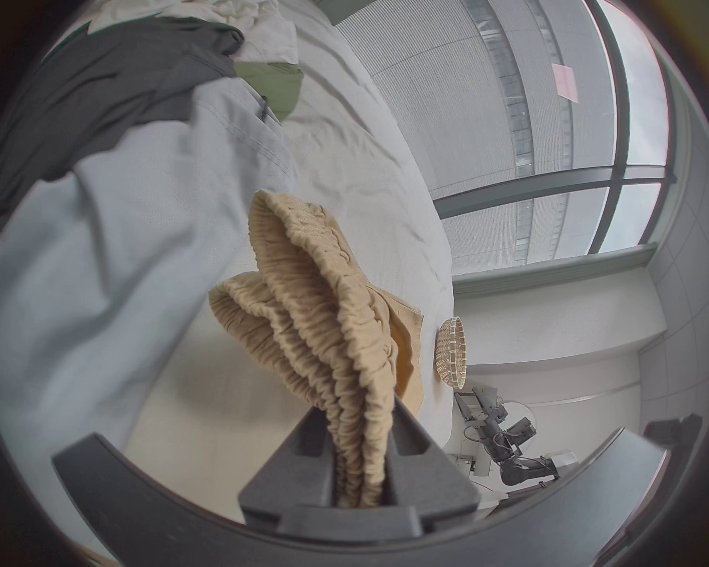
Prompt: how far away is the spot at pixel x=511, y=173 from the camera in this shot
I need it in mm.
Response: around 957 mm

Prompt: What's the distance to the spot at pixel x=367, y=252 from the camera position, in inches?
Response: around 12.6 in

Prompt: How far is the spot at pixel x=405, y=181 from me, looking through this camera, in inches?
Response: around 23.8 in

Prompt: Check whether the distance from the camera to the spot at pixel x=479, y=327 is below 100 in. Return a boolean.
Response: true

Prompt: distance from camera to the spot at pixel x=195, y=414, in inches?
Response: around 3.7 in

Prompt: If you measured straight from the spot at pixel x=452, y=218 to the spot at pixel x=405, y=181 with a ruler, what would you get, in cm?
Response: around 92.9 cm

